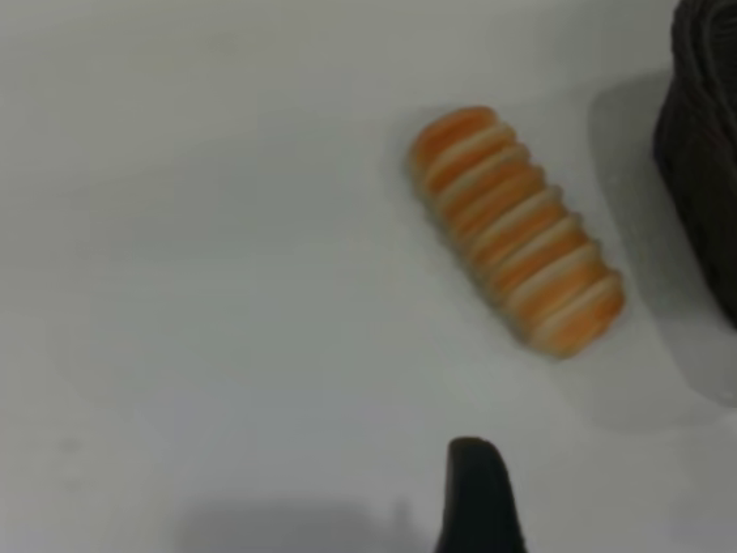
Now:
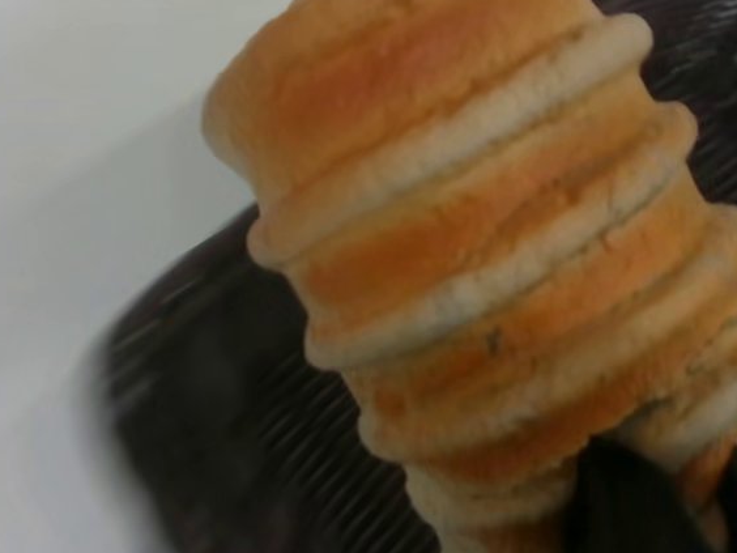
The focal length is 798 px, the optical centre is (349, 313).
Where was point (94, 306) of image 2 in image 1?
[574, 74]
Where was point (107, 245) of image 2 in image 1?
[592, 43]
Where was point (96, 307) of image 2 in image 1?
[574, 75]
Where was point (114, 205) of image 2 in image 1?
[603, 22]
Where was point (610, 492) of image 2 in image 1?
on the gripper
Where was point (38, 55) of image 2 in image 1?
out of view
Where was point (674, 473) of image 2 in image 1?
on the gripper
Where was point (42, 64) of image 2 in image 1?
out of view
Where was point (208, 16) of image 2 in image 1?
out of view
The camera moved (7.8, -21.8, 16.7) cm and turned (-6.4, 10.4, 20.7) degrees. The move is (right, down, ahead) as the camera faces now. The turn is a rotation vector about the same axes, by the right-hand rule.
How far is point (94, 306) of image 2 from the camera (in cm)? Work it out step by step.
Match in image 1: (574, 74)
Lens distortion: small
Corrected for the turn = (574, 74) rotated by (6.4, -10.4, -20.7) degrees = (317, -59)
Disparity in y = -59 - 306 = -365 px
Pixels from centre = -59 - 313 = -372 px
Depth = (focal length * move down - pixels from centre * move ahead) / disparity = (798 * (-21.8) - (-372) * 16.7) / (-365) = (-17396.4 - (-6212.4)) / (-365) = -11184 / (-365) = 30.6 cm
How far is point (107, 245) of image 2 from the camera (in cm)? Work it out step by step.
Match in image 1: (592, 43)
Lens distortion: small
Corrected for the turn = (592, 43) rotated by (6.4, -10.4, -20.7) degrees = (323, -96)
Disparity in y = -96 - 245 = -341 px
Pixels from centre = -96 - 313 = -409 px
Depth = (focal length * move down - pixels from centre * move ahead) / disparity = (798 * (-21.8) - (-409) * 16.7) / (-341) = (-17396.4 - (-6830.3)) / (-341) = -10566.1 / (-341) = 31.0 cm
